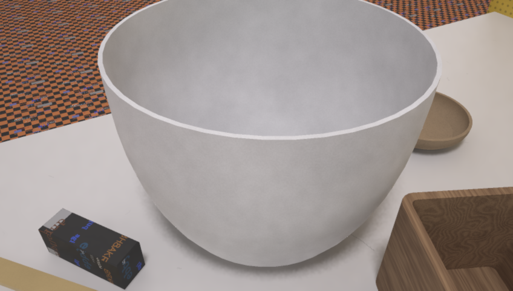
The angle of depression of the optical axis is 39°.
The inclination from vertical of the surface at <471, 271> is 88°.
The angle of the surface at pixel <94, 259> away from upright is 1°.
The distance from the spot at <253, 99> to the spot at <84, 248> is 19 cm.
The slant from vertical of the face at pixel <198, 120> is 21°.
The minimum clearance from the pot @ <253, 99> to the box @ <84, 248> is 2 cm.
